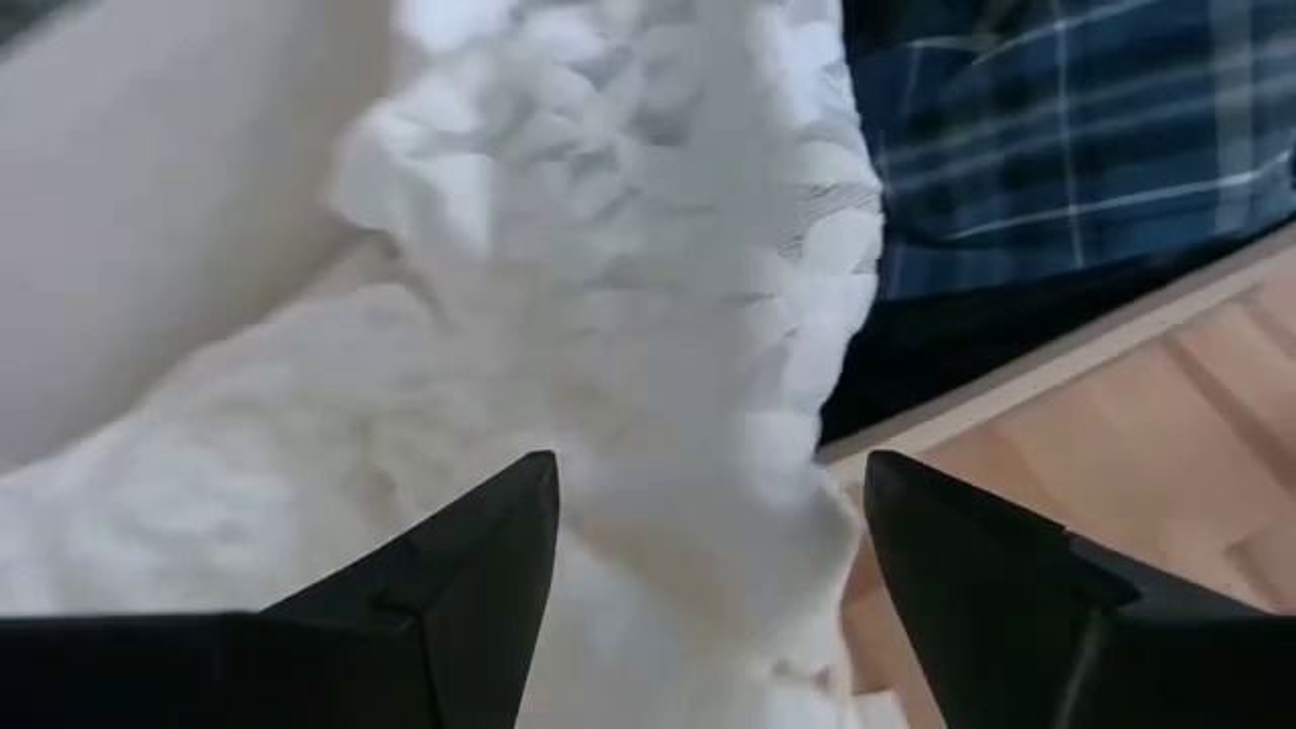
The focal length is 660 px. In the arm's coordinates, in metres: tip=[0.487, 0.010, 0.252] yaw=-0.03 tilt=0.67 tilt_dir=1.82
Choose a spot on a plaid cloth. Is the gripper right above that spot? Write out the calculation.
Plaid cloth: pixel (1054, 140)
Spot straight below the gripper: (773, 534)
Gap right in the image ≈ 0.071 m
Gap up in the image ≈ 0.071 m
Image right, in the arm's axes = (cos(yaw), sin(yaw)) = (cos(-0.03), sin(-0.03)) = (1.000, -0.030)
Image up, in the arm's axes = (-sin(yaw), cos(yaw)) = (0.030, 1.000)
Move = gap right × image right + gap up × image up = 0.071 × (1.000, -0.030) + 0.071 × (0.030, 1.000) = (0.073, 0.069) m
Goal = tip + move = (0.487, 0.010) + (0.073, 0.069) = (0.560, 0.079) m
Distance to move = √(0.073² + 0.069²) = 0.100 m
Lined up (within 0.02 m)? 0.100 ≥ 0.02, so no
